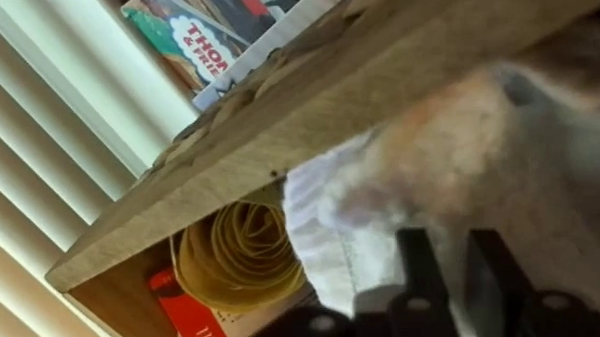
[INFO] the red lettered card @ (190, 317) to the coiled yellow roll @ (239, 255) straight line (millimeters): 35
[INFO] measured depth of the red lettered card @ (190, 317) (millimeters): 302
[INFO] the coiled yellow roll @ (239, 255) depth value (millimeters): 301
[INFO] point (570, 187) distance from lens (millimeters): 157
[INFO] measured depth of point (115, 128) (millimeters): 371
